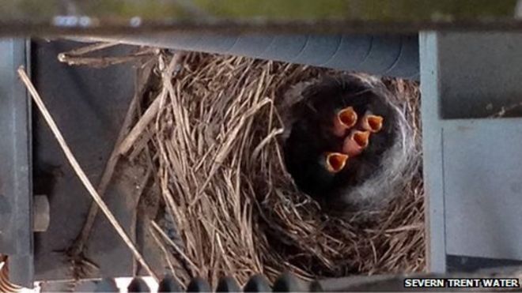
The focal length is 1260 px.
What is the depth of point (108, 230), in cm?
66.5
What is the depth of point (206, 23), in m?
0.344
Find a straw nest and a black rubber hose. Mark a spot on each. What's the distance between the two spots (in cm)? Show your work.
Straw nest: at (257, 184), depth ≈ 71.8 cm
Black rubber hose: at (303, 49), depth ≈ 59.2 cm
Gap in the image plane ≈ 7.1 cm
Depth gap = 71.8 - 59.2 = 12.6 cm
Total distance = √(gap in the image plane² + depth gap²) = √(7.1² + 12.6²) = 14.5 cm
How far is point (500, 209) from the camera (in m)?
0.542
